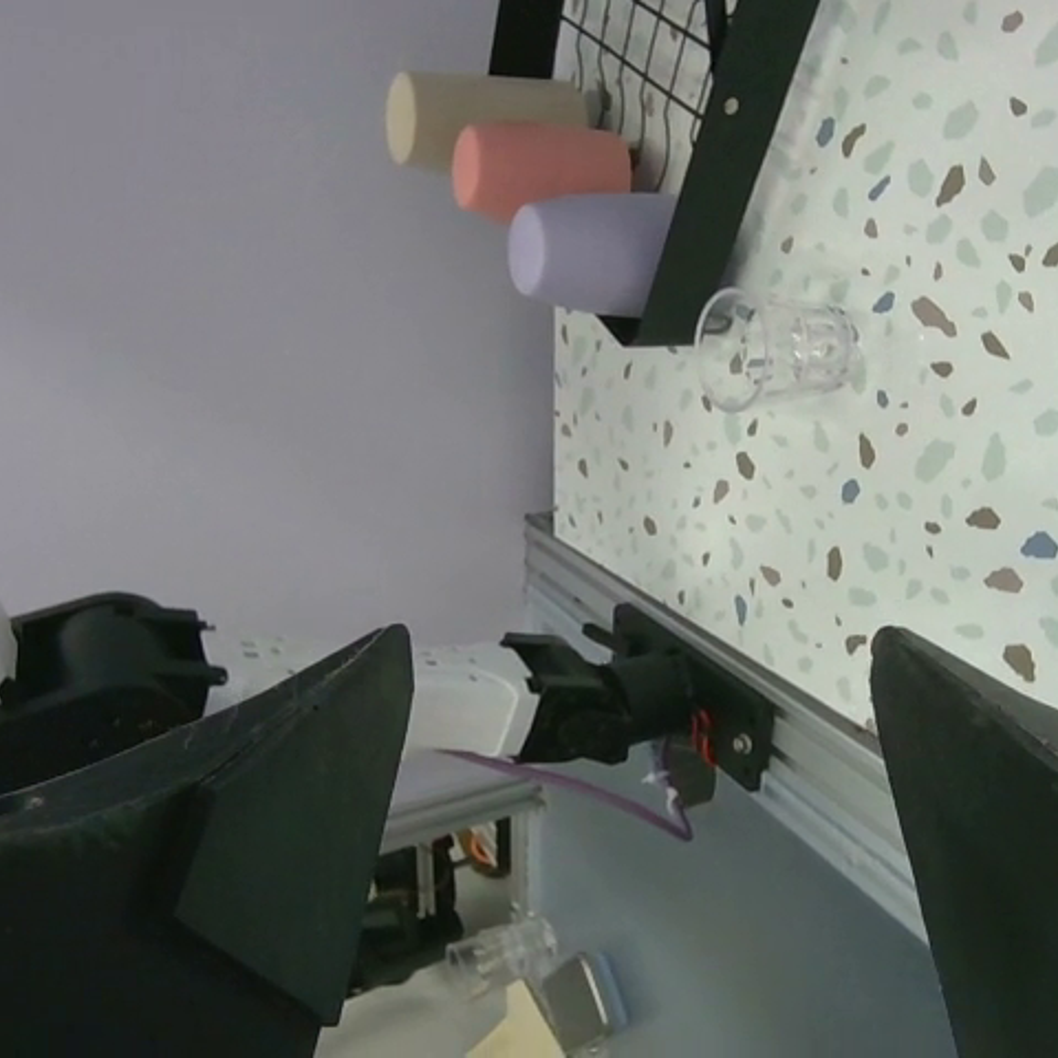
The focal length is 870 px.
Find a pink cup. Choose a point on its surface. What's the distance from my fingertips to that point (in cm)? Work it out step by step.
Where the fingertips would meet: pixel (639, 646), depth ≈ 14.9 cm
Pink cup: pixel (510, 164), depth ≈ 55.2 cm
Forward = object depth − fingertip depth = 55.2 − 14.9 = 40.3 cm
Right of the fingertips ≈ -8.7 cm
Down from the fingertips ≈ -26.0 cm
Total distance = √(forward² + right² + down²) = √(40.3² + (-8.7)² + (-26.0)²) = 48.7 cm
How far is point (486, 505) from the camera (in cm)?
85.2
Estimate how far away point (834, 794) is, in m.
0.532
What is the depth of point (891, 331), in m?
0.449
